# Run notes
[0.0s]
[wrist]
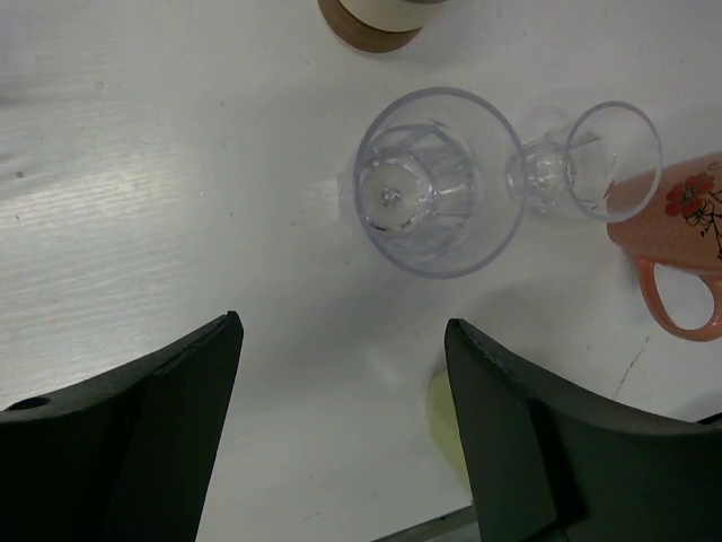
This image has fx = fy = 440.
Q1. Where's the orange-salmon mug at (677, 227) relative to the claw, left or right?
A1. Right, judging by the image.

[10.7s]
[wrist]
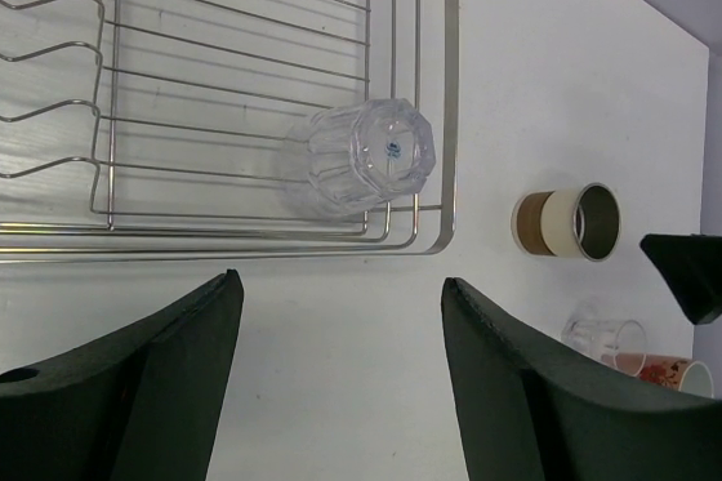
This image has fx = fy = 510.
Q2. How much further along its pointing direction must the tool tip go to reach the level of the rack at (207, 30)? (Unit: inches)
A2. 10.6 inches or so.

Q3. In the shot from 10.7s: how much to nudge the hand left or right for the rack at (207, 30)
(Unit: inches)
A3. 4.4 inches left, more or less.

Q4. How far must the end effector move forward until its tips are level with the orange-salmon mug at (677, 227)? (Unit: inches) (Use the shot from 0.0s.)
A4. 4.2 inches from the fingertips.

